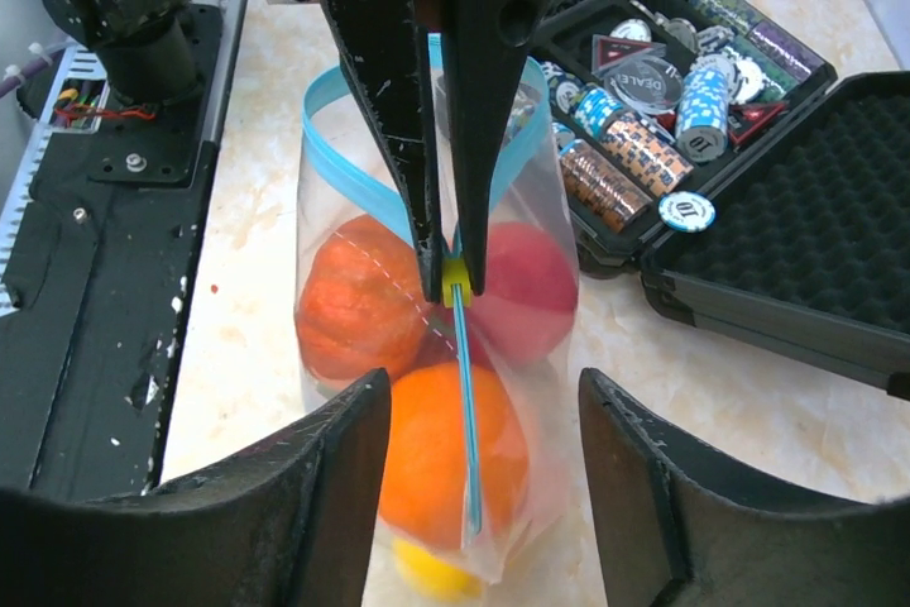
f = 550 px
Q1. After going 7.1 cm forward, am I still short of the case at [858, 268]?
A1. Yes

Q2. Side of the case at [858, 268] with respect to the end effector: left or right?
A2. Right

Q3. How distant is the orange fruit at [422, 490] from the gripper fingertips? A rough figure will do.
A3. 6 cm

